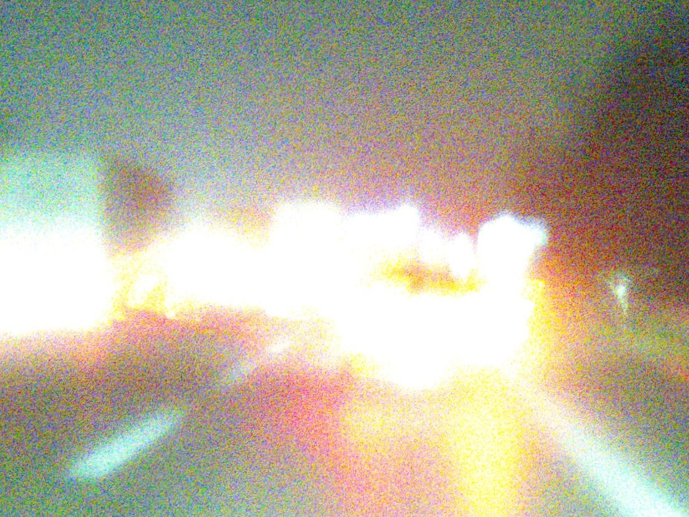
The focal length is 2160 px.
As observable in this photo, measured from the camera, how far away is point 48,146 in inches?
1858

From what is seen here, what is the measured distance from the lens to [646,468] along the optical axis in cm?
1578

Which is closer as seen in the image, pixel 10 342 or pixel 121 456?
pixel 121 456

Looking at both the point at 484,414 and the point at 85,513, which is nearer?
the point at 85,513

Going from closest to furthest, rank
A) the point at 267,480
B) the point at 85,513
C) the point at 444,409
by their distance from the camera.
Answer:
the point at 85,513
the point at 267,480
the point at 444,409

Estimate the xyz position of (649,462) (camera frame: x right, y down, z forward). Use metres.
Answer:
(2.26, 1.51, 15.95)

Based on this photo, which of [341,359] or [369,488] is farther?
[341,359]

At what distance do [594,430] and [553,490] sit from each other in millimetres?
5179

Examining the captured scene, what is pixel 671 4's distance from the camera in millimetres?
31835

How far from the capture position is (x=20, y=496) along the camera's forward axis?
13784 millimetres

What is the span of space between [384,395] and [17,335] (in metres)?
26.0

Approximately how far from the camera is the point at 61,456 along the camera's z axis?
16631 mm

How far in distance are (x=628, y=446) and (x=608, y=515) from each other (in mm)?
4515

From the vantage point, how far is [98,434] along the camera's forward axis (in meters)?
18.2

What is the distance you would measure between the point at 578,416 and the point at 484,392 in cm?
204

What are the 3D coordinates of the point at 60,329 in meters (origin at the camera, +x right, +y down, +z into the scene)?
(-6.20, 1.53, 47.46)

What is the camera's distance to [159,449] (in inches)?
709

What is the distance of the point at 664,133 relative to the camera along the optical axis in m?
32.0

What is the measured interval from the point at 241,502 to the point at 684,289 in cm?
1945

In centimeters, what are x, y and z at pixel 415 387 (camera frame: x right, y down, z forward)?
(74, 134, 2251)

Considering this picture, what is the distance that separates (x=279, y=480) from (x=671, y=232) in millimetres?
18206

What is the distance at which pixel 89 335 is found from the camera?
47.4 metres

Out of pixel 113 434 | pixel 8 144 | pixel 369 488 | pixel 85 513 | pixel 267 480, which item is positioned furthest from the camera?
pixel 8 144
